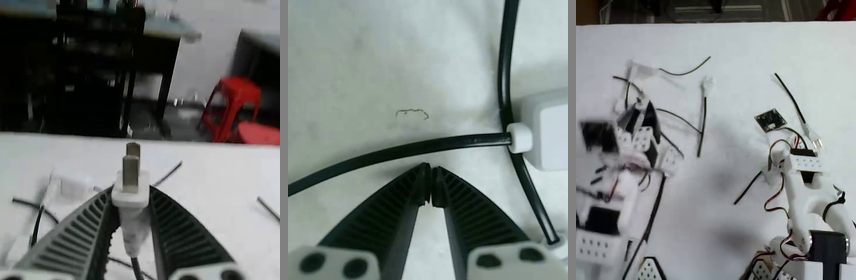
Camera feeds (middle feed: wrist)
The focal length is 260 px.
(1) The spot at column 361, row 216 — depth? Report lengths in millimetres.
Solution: Estimated at 95 mm.
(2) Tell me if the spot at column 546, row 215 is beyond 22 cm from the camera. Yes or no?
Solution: no
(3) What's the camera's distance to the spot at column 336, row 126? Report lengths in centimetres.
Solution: Estimated at 11.6 cm.
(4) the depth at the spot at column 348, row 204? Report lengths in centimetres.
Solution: 12.7 cm.
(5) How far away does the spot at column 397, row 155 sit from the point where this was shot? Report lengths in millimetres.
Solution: 106 mm from the camera.
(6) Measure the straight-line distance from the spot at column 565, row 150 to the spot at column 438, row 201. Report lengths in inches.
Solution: Estimated: 2.1 in.
